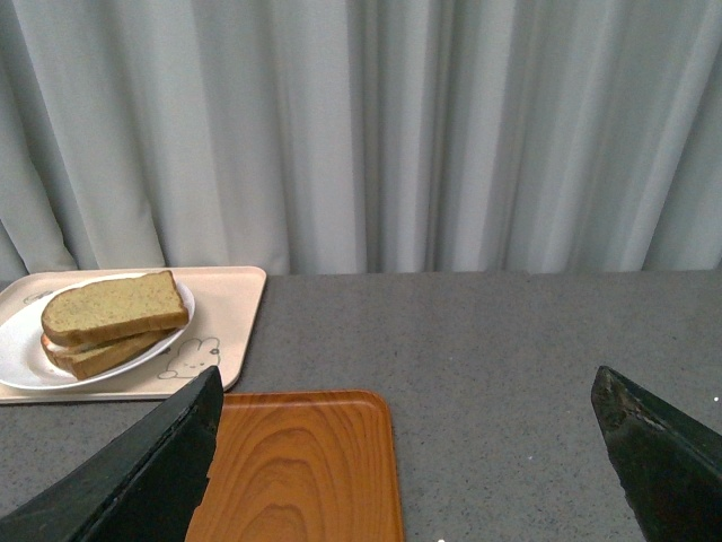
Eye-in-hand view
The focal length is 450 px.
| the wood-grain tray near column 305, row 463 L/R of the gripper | left |
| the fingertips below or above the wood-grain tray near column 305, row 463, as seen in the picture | above |
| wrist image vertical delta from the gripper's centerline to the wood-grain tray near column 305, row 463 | down 28.2cm |
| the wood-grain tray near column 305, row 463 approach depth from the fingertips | 19.2cm |
